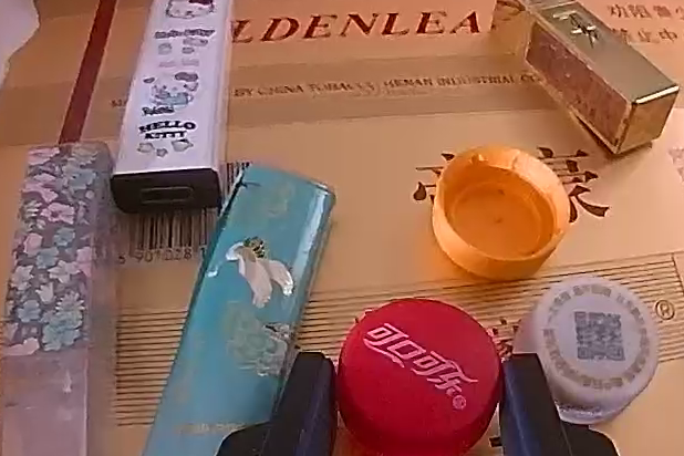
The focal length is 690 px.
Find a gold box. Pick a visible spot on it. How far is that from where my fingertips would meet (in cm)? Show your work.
Where the fingertips would meet: at (421, 374), depth ≈ 13.1 cm
Gold box: at (591, 75), depth ≈ 17.4 cm
Forward = object depth - fingertip depth = 17.4 - 13.1 = 4.3 cm
Right of the fingertips ≈ 4.5 cm
Down from the fingertips ≈ -6.7 cm
Distance = sqrt(forward^2 + right^2 + down^2) = sqrt(4.3^2 + 4.5^2 + (-6.7)^2) = 9.1 cm
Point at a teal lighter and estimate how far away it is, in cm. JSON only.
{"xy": [242, 313], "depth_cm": 12.8}
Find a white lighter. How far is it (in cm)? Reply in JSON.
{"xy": [176, 97], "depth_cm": 15.7}
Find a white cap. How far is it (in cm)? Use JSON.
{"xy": [591, 341], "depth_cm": 13.3}
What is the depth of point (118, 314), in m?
0.136
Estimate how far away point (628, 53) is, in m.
0.178
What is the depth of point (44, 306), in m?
0.115
